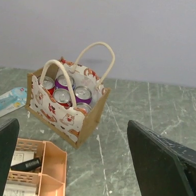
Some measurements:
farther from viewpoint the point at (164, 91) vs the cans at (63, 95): point at (164, 91)
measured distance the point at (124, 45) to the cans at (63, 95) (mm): 318
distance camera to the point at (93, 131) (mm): 646
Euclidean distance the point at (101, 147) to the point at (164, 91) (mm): 430
